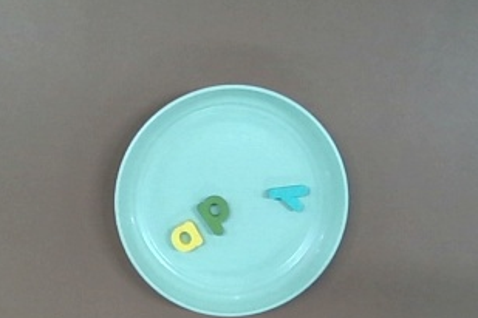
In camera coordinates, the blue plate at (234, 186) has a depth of 52 cm.
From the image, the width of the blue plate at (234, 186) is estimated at 20 cm.
